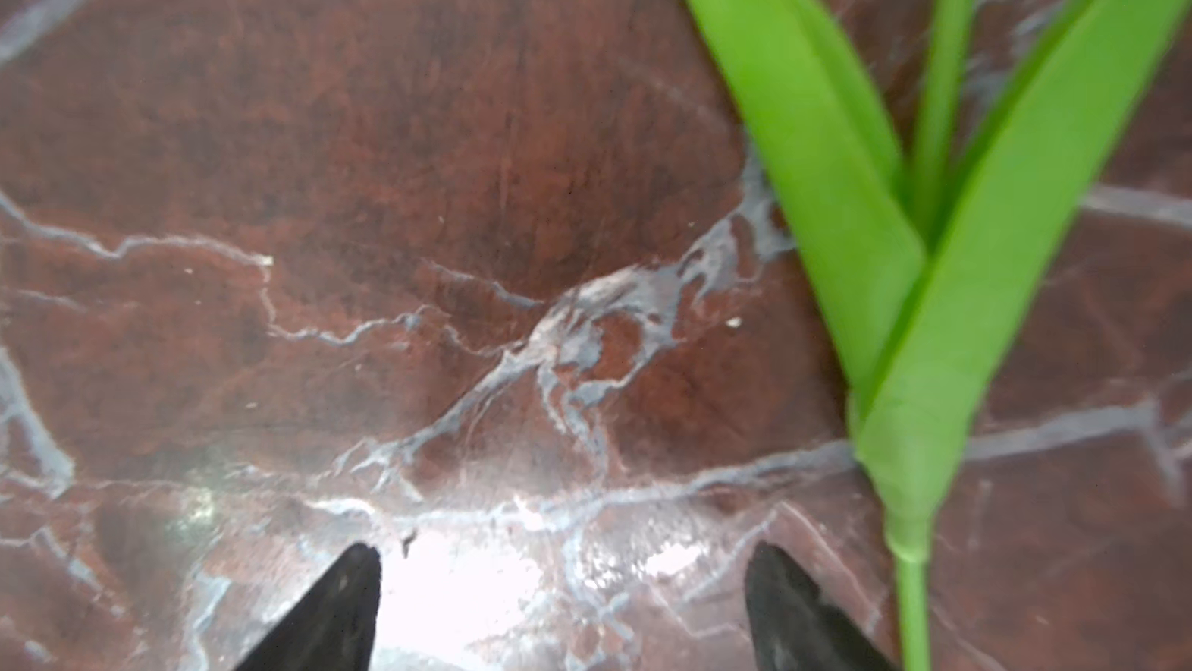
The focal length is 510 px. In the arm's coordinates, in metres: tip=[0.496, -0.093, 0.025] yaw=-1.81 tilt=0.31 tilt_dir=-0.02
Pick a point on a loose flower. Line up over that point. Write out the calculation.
Loose flower: at (990, 289)
Spot straight below the gripper: (557, 515)
Offset right in the image ≈ 0.070 m
Offset up in the image ≈ 0.049 m
Image right, in the arm's axes = (cos(yaw), sin(yaw)) = (cos(-1.81), sin(-1.81)) = (-0.237, -0.972)
Image up, in the arm's axes = (-sin(yaw), cos(yaw)) = (0.972, -0.237)
Move = offset right · image right + offset up · image up = 0.070 · (-0.237, -0.972) + 0.049 · (0.972, -0.237) = (0.031, -0.080) m
Target = tip + move = (0.496, -0.093) + (0.031, -0.080) = (0.527, -0.173) m
Length of the move = √(0.031² + (-0.080)²) = 0.086 m
Lined up already (within 0.02 m)? 0.086 ≥ 0.02, so no
